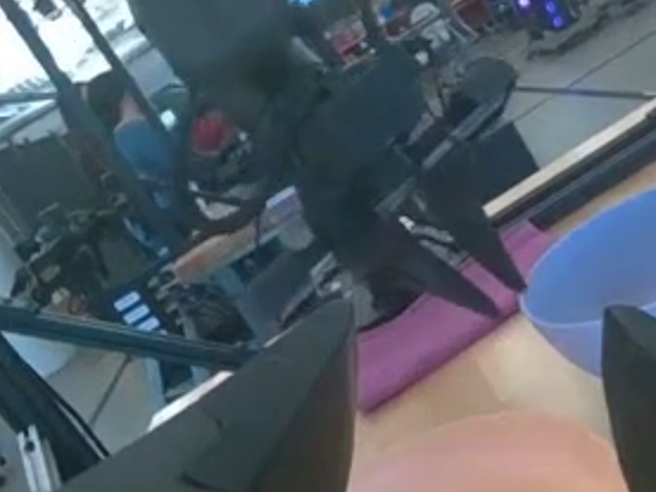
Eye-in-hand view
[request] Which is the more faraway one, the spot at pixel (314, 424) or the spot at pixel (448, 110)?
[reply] I'd go with the spot at pixel (448, 110).
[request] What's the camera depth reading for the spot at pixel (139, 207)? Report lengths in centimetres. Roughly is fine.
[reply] The depth is 214 centimetres.
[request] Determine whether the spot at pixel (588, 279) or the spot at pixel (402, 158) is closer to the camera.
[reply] That's the spot at pixel (402, 158).
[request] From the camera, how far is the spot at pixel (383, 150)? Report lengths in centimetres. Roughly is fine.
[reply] Approximately 39 centimetres.
